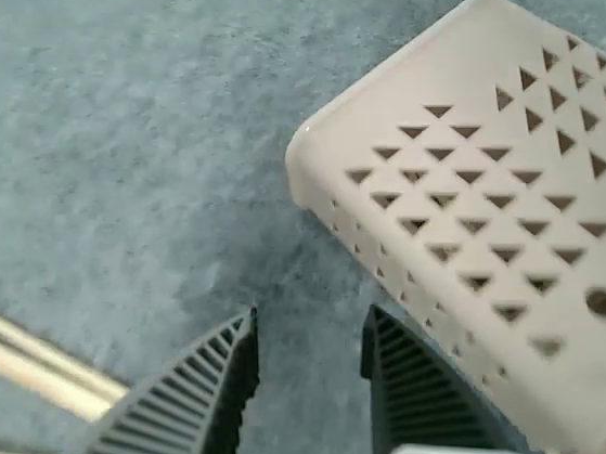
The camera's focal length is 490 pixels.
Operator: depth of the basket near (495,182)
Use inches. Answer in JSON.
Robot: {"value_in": 7.7}
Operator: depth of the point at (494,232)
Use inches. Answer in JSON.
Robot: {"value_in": 7.4}
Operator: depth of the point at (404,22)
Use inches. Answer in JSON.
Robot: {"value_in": 12.6}
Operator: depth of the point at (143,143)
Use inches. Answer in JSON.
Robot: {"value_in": 11.9}
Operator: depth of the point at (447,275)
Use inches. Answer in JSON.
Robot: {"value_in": 7.2}
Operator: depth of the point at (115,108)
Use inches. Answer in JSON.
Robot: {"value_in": 12.4}
